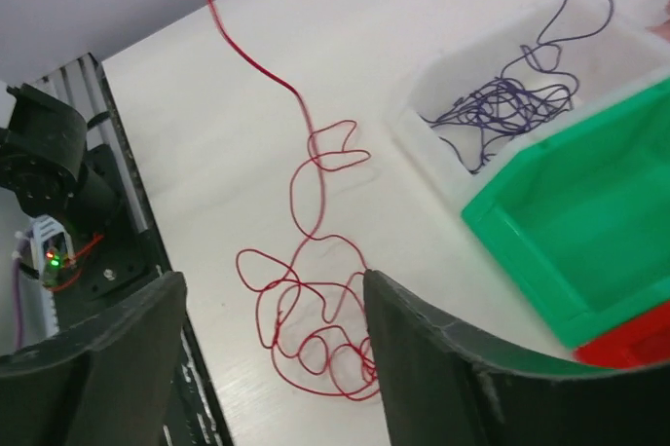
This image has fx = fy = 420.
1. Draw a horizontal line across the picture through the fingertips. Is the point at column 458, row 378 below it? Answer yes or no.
yes
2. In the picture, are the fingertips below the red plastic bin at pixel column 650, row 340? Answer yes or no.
no
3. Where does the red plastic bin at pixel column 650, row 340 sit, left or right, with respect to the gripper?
right
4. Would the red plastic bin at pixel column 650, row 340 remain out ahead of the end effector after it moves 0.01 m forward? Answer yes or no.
yes
